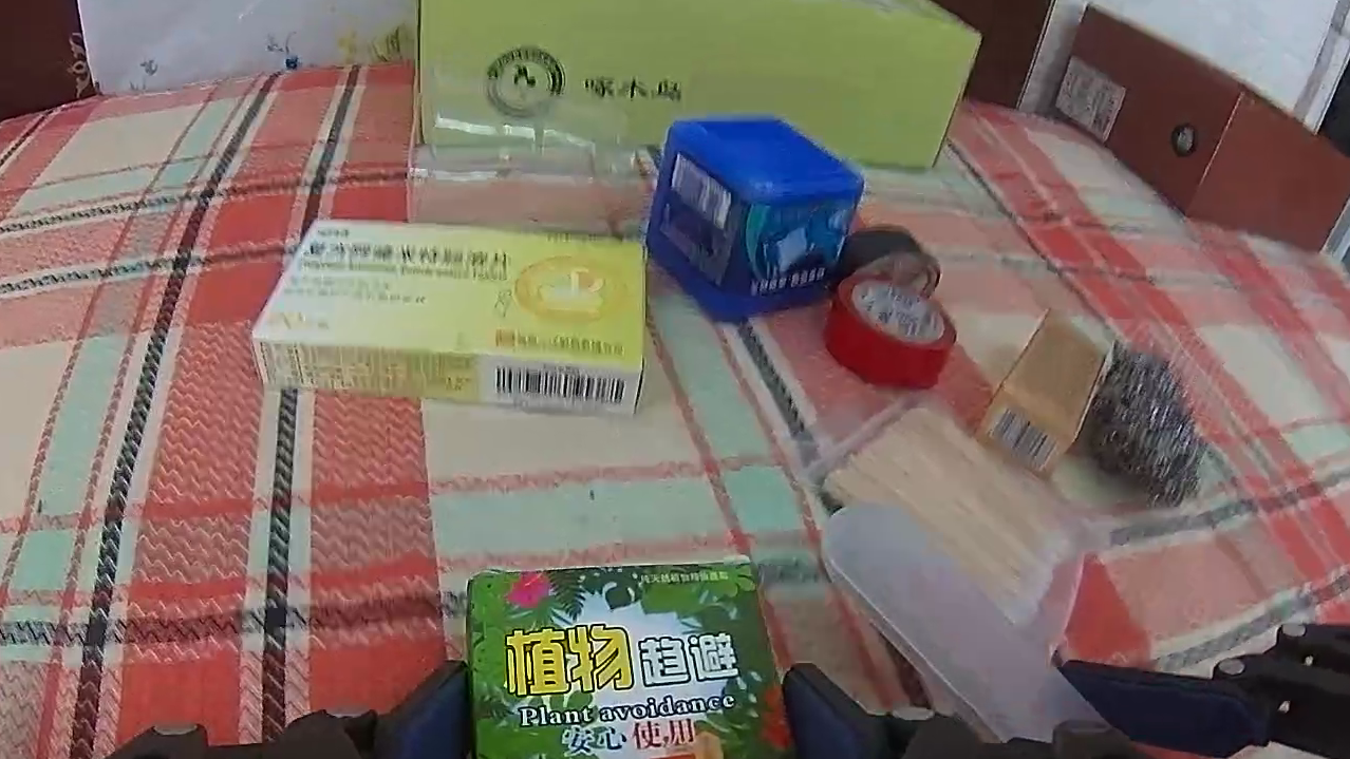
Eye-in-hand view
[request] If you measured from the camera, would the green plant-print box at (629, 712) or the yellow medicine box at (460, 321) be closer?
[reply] the green plant-print box
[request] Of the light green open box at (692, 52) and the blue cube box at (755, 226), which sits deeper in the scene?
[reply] the light green open box
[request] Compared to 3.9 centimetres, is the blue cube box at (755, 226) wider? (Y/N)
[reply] Y
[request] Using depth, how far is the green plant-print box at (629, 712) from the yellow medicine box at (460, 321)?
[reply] approximately 13.6 centimetres
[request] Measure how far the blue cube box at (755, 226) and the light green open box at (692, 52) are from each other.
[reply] approximately 13.7 centimetres
